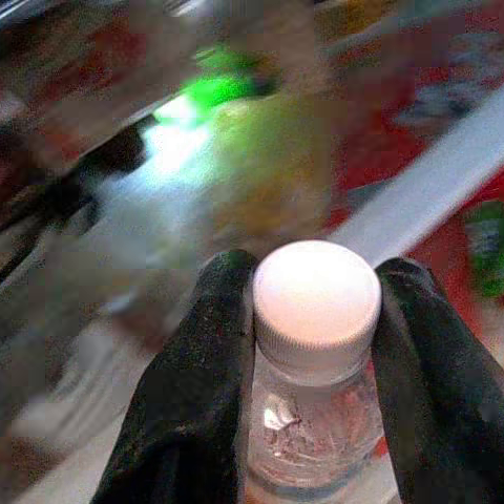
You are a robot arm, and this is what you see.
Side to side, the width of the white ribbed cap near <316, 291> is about 0.024 meters.
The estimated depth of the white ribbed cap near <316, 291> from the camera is 0.086 meters.
